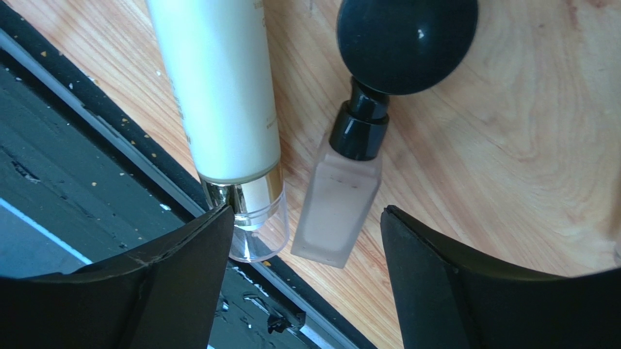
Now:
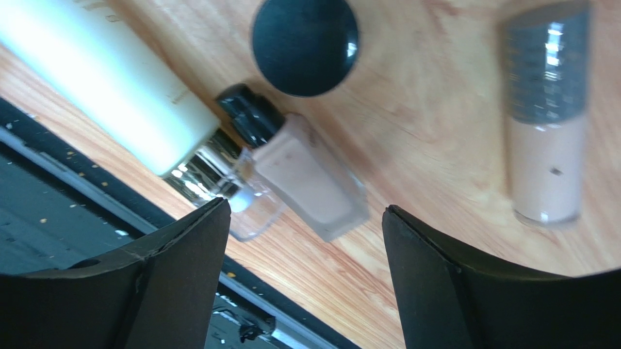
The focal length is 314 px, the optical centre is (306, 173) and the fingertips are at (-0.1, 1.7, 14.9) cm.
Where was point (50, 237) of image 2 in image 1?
[99, 201]
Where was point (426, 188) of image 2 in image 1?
[503, 211]
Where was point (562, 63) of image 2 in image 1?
out of view
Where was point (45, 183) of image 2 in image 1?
[99, 148]
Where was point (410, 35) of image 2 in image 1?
[531, 28]
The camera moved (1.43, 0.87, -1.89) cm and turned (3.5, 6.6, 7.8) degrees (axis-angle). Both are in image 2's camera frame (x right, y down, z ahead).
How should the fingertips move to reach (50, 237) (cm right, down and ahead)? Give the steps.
In image 1: (99, 201)
Lens distortion: small
With the camera's turn undone = (99, 201) rotated by (-3.5, -6.6, -7.8) degrees = (48, 257)
Shift in y = 257 - 237 = 20 px
Pixels from centre = 257 - 173 = 84 px
Depth = (focal length * move down - pixels from centre * move ahead) / shift = (314 * 0.87 - 84 * (-1.89)) / 20 = (273.18 - (-158.76)) / 20 = 431.94 / 20 = 21.6 cm
Right of the camera ≈ -17.9 cm
Down from the camera ≈ 4.5 cm
From the fingertips = (right, down, depth) - fingertips = (-17.9, 4.5, 21.6) - (-0.1, 1.7, 14.9) = (-17.8, 2.8, 6.7) cm
Would closing now pinch that exact spot? no
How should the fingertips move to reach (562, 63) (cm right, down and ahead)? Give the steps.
In image 1: out of view, so can't triangulate
Estimated depth ≈ 13.1 cm
Right of the camera ≈ 10.8 cm
Down from the camera ≈ -4.7 cm
From the fingertips = (right, down, depth) - fingertips = (10.8, -4.7, 13.1) - (-0.1, 1.7, 14.9) = (10.9, -6.4, -1.8) cm
Would closing now pinch that exact spot? no
